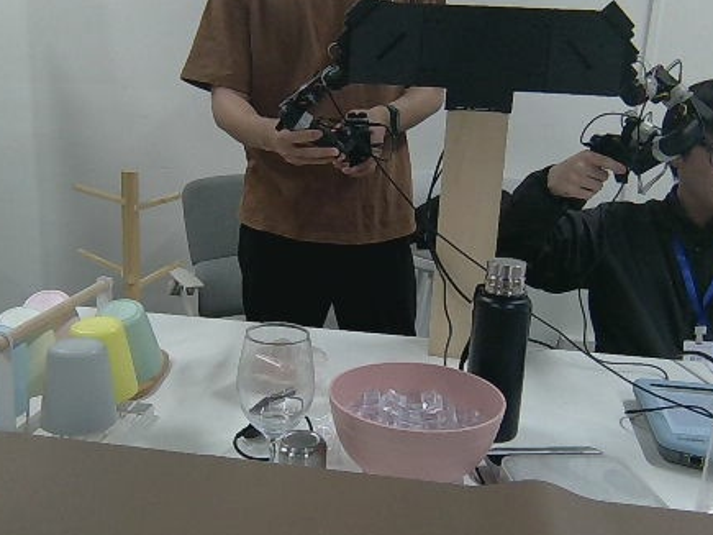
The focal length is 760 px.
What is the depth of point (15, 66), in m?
2.570
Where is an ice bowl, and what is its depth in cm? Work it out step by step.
Location: (448, 452)
Edges: (332, 409), (498, 430)
Span in pixels = sqrt((498 - 332)^2 + (430 - 409)^2) = 167 px
Actual span ≈ 17.5 cm
Distance = focal length * actual span / span in pixels = 760 * 17.5 / 167 = 79.6 cm
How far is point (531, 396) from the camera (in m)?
1.114
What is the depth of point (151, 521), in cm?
57.3
